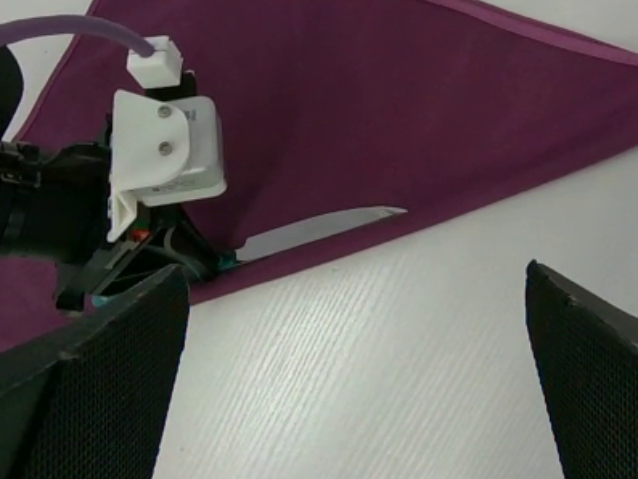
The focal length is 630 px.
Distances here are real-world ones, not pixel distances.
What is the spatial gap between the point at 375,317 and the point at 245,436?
4.53 inches

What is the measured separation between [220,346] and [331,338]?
7.9 cm

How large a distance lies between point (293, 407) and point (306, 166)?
15.6 cm

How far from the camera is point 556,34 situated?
37.4cm

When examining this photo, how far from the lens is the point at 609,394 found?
98 millimetres

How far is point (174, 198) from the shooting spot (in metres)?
0.305

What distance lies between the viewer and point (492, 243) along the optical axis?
1.229ft

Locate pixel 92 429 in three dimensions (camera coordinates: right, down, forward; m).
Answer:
(-0.034, 0.029, 0.100)

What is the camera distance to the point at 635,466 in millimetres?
89

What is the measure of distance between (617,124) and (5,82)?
316 mm

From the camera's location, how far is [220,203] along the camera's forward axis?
44.5cm

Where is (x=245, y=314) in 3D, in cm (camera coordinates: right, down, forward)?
(-4.9, 4.9, 42.9)

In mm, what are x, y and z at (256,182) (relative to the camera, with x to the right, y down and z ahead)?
(-43, -40, 437)

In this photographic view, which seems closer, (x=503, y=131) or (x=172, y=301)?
(x=172, y=301)

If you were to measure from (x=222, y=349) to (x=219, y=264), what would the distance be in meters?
0.057

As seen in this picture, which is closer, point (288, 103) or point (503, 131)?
point (503, 131)

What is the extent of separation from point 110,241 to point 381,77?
0.670ft

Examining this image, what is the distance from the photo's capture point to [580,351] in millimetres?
110

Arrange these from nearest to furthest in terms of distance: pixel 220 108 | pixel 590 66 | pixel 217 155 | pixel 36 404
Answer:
pixel 36 404 → pixel 217 155 → pixel 590 66 → pixel 220 108

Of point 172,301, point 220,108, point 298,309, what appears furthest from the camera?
point 220,108

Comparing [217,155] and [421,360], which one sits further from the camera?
[421,360]

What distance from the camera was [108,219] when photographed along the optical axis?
322 millimetres

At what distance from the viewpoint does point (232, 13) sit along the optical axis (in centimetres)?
46.3
